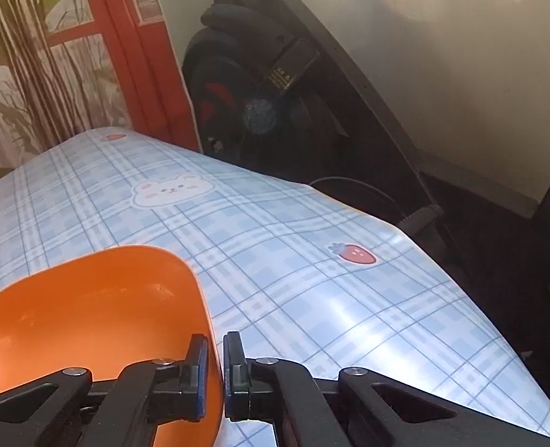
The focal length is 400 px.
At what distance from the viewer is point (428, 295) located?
0.229m

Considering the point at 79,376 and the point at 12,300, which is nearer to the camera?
the point at 79,376

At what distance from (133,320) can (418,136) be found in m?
0.774

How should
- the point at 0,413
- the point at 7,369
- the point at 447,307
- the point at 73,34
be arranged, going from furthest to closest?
the point at 73,34
the point at 447,307
the point at 7,369
the point at 0,413

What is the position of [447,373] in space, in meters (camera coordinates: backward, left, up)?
(-0.171, -0.084, -0.068)

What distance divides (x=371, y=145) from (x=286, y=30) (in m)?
0.210

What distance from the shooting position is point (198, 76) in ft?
2.534

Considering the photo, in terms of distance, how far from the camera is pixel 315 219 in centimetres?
30.3

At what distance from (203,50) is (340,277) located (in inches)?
24.97

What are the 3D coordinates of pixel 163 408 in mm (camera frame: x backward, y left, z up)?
(-84, 25, -42)

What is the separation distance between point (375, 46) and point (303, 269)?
71.0 cm

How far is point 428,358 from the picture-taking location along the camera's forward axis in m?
0.180

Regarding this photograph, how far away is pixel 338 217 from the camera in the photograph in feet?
1.016

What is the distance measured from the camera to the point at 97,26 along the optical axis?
0.518m

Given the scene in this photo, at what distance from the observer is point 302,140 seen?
632 millimetres

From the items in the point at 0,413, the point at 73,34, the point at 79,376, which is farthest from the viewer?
the point at 73,34

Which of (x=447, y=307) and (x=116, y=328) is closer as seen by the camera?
(x=116, y=328)

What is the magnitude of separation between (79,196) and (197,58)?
51.0 centimetres

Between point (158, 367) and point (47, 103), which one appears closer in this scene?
point (158, 367)

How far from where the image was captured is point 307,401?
7.7 cm

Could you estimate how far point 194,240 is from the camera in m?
0.269

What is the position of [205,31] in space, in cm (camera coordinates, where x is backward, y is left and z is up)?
(-71.2, 12.2, 36.8)

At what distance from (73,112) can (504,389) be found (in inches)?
24.72
